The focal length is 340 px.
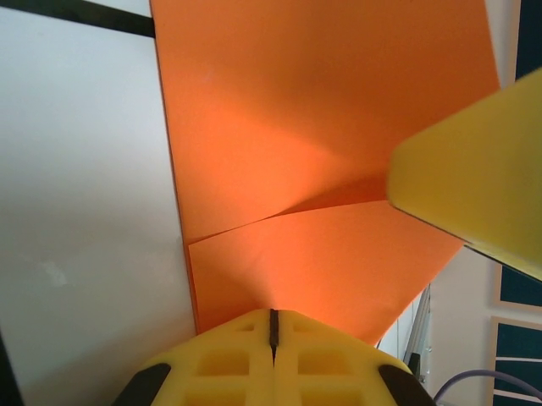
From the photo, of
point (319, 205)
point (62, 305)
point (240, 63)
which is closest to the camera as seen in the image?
point (62, 305)

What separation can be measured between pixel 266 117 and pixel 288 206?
1.07 inches

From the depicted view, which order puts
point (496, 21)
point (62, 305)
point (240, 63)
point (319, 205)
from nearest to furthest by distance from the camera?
1. point (62, 305)
2. point (240, 63)
3. point (319, 205)
4. point (496, 21)

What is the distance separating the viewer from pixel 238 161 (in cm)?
9.0

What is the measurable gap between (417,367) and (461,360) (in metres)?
0.276

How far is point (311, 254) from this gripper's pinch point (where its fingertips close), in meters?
0.027

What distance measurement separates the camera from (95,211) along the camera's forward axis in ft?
0.198

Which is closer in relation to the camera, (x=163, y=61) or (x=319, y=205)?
(x=163, y=61)

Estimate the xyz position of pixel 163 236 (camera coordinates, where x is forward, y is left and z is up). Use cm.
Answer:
(7.4, 2.4, -0.7)

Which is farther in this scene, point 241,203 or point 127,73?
point 241,203

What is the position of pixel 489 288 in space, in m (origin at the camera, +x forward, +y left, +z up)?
(0.579, -0.385, -0.145)

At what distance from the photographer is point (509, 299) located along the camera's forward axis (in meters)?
0.569

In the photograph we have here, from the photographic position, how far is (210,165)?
0.275 feet

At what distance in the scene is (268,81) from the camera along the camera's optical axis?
0.093m

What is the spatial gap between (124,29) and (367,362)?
0.080m

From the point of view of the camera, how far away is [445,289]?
0.617m

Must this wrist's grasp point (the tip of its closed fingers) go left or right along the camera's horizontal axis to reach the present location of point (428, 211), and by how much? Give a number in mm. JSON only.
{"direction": "right", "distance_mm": 33}

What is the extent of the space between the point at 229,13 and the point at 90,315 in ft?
0.245

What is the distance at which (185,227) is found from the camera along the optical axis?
0.079m

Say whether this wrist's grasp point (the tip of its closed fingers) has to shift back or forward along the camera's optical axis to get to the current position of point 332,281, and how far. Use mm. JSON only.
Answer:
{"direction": "forward", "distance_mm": 20}

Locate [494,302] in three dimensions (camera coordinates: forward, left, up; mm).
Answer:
(581, -394, -171)

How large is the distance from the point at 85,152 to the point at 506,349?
0.751 metres

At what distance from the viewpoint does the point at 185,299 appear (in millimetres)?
81

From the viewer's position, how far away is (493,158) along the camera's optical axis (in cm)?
6.0

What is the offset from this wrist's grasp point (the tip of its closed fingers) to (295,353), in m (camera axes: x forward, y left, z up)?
(-0.025, -0.004, 0.003)
